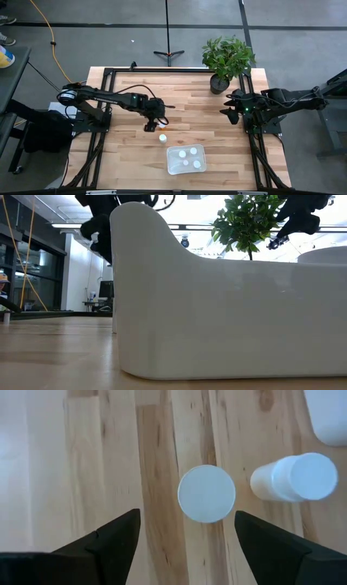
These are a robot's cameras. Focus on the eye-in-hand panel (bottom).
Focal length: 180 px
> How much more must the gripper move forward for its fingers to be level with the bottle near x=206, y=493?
~1.1 inches
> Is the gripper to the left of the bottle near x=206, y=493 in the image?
Yes
